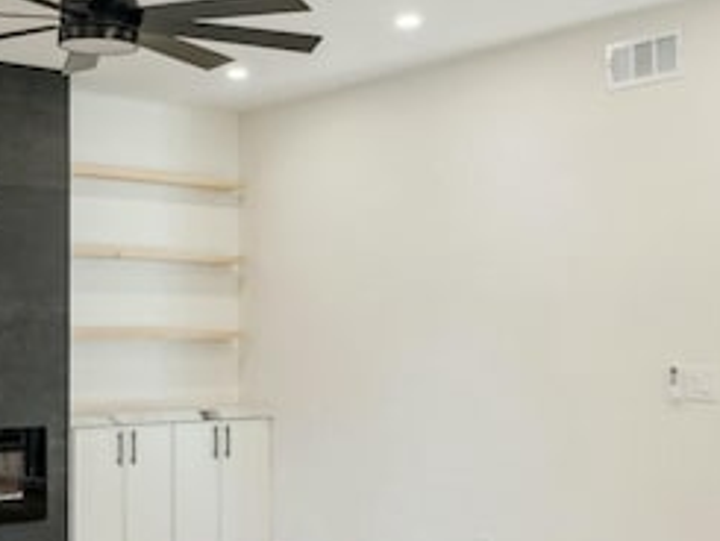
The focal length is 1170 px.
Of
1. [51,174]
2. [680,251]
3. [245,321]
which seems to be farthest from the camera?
[245,321]

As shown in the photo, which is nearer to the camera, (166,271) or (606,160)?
(606,160)

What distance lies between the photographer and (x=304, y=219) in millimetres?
6772

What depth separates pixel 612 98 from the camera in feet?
17.3

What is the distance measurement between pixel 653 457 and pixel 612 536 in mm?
407

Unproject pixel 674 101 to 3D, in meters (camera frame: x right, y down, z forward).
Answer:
(1.28, -0.69, 5.07)

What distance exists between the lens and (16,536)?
5.75m

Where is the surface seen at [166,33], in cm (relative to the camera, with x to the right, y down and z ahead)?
(-67, -81, 402)

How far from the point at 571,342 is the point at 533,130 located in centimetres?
100

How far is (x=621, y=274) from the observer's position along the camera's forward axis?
5.23 meters

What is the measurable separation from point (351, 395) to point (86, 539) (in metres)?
1.63

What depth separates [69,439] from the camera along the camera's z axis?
19.7ft

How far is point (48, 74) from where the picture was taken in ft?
19.8

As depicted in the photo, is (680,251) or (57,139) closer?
(680,251)

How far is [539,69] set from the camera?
5.57 metres

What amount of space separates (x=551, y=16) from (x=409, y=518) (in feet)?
8.45

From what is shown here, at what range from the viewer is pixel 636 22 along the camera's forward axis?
5.21 meters

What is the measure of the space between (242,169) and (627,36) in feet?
9.01

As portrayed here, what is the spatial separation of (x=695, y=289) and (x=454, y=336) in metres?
1.30

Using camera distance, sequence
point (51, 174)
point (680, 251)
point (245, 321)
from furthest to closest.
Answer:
point (245, 321)
point (51, 174)
point (680, 251)

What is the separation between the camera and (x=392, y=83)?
627cm

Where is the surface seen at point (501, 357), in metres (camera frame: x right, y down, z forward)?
(0.66, 0.42, 5.67)

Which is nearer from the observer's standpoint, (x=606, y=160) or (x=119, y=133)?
(x=606, y=160)
